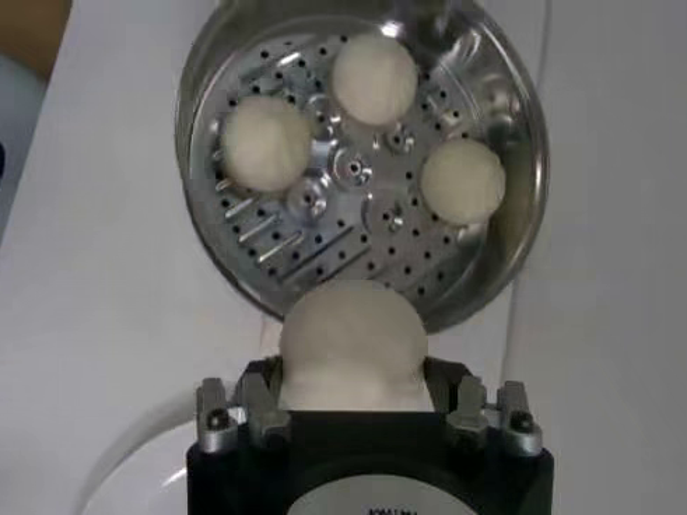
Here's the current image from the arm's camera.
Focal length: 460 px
Could you estimate how far the steamer at 516,114 is from the camera, in centimetres? Answer: Along the camera's viewing axis, the steamer at 516,114 is 39.7 cm out.
please estimate depth for the point at 211,87
In centimetres, please. Answer: The camera's distance to the point at 211,87 comes out to 38.0 cm.
Give me the range from the camera to the point at 645,146. In centimetres, please. Answer: The depth at the point at 645,146 is 70.2 cm.
What's the depth to the point at 610,486, in centimetres? Answer: The camera is separated from the point at 610,486 by 62.1 cm.
Could you estimate how far the point at 637,195 is from the camera, in centimetres? Answer: The point at 637,195 has a depth from the camera of 68.7 cm.
Checking: how far is the point at 637,195 from the steamer at 516,114, in centimetres? Answer: The distance separating the point at 637,195 and the steamer at 516,114 is roughly 41.0 cm.
